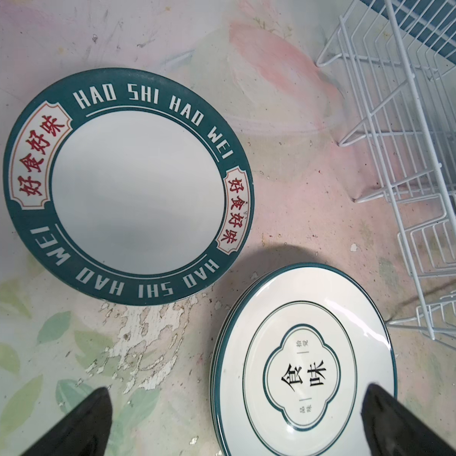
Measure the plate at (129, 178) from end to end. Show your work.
Physical span: about 17.7 cm
Edge pixels: (128, 68), (128, 304)
Span in pixels = 304 - 68 = 236 px
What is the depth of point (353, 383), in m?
0.26
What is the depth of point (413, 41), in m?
0.46
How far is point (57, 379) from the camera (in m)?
0.19
